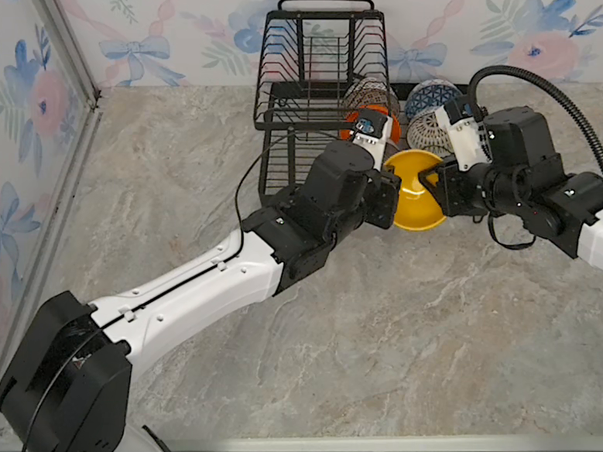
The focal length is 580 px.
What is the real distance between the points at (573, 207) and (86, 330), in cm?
46.1
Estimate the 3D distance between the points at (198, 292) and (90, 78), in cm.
86.2
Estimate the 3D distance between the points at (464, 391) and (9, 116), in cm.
85.6
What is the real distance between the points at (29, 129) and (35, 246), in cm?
21.3
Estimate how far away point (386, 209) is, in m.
0.725
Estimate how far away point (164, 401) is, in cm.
83.7
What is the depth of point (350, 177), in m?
0.607
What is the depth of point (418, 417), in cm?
82.7
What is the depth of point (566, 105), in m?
0.560
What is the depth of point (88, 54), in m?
1.191
